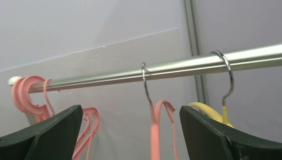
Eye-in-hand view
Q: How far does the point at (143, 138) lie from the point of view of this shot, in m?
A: It's roughly 0.666 meters from the lens.
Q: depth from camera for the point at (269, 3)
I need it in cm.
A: It's about 58.7 centimeters away.
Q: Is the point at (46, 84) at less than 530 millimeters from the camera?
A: yes
